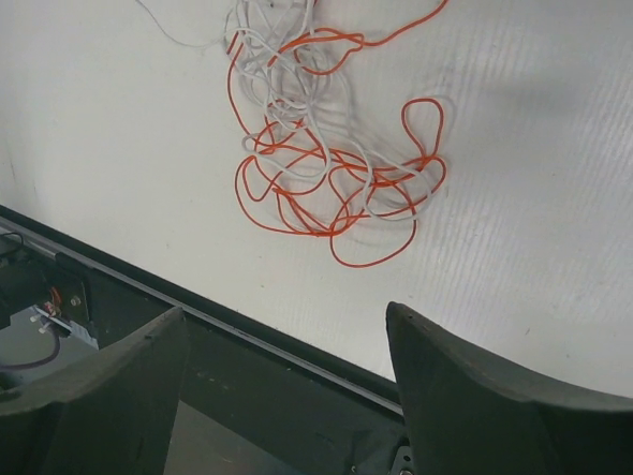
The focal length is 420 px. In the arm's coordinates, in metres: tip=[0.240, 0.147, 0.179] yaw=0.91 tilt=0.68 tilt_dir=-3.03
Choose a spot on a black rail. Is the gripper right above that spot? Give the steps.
Black rail: pixel (268, 364)
Going straight down, the gripper lands at: (413, 201)
Offset right in the image ≈ -0.124 m
Offset up in the image ≈ -0.181 m
Image right, in the arm's axes = (cos(yaw), sin(yaw)) = (cos(0.91), sin(0.91)) = (0.614, 0.790)
Image up, in the arm's axes = (-sin(yaw), cos(yaw)) = (-0.790, 0.614)
Move = offset right × image right + offset up × image up = -0.124 × (0.614, 0.790) + (-0.181) × (-0.790, 0.614) = (0.067, -0.209) m
Target = tip + move = (0.240, 0.147) + (0.067, -0.209) = (0.307, -0.062) m
Length of the move = √(0.067² + (-0.209)²) = 0.219 m
Lined up (within 0.02 m)? 0.219 ≥ 0.02, so no
